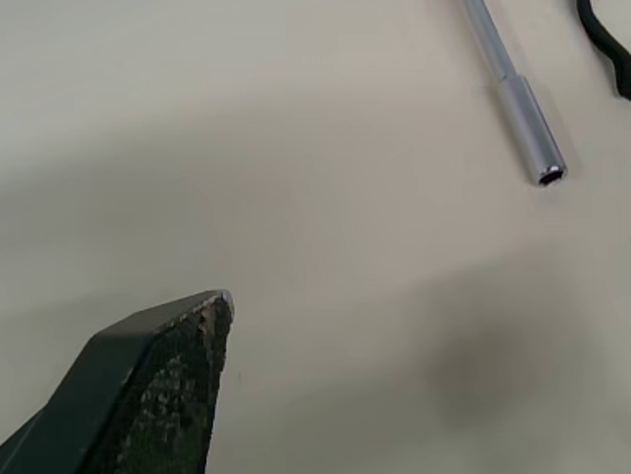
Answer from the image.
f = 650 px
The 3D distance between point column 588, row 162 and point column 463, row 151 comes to 0.03 metres.
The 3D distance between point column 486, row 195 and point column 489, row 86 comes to 0.04 metres.
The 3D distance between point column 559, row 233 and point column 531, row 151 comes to 0.02 metres.
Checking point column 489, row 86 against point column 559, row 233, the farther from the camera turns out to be point column 489, row 86.
